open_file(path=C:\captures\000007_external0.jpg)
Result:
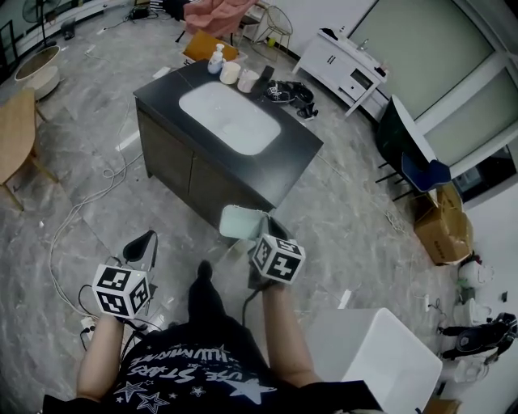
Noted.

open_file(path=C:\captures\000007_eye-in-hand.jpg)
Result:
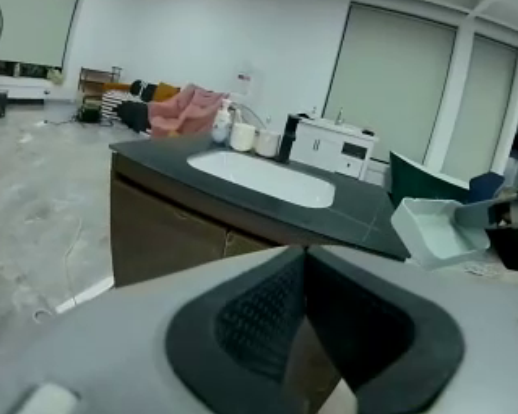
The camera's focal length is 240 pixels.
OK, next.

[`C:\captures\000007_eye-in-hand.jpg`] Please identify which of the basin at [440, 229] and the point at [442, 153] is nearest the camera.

basin at [440, 229]

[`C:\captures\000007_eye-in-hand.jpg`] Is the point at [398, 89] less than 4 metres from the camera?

yep

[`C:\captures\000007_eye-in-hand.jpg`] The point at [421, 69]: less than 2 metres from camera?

nope

